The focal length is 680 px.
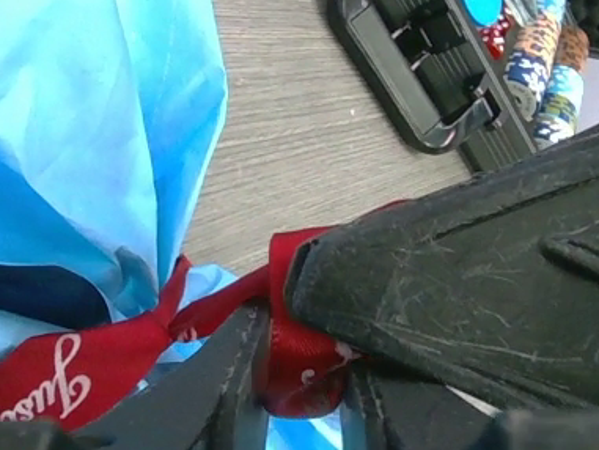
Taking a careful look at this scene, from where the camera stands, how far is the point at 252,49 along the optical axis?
355 mm

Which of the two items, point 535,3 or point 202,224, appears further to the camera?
point 535,3

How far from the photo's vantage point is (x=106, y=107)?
168 mm

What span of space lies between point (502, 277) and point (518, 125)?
1.329ft

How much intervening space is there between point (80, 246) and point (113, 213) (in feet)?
0.045

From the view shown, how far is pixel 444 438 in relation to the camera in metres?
0.076

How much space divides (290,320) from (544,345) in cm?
3.6

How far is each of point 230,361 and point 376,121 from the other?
34.0 cm

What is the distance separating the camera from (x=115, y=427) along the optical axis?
0.264 feet

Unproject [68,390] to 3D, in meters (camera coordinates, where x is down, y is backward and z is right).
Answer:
(0.037, -0.150, -0.051)

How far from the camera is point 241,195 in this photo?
32.3cm

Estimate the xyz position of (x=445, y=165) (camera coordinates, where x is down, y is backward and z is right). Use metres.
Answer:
(-0.042, -0.486, 0.105)

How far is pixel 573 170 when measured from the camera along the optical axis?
0.287 ft

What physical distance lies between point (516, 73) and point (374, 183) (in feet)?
0.475

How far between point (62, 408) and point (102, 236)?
0.040m

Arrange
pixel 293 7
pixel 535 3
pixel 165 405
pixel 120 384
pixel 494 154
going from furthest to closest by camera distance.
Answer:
pixel 535 3, pixel 494 154, pixel 293 7, pixel 120 384, pixel 165 405

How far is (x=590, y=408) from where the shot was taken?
93mm

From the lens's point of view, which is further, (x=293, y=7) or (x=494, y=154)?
(x=494, y=154)

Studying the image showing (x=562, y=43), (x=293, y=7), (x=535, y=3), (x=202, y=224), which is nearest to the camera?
(x=202, y=224)

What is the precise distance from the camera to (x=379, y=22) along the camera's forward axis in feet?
1.368

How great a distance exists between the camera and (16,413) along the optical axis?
0.150 meters

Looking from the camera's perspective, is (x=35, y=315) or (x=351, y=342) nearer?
(x=351, y=342)

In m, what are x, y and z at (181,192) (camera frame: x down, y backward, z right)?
(-0.009, -0.200, -0.034)
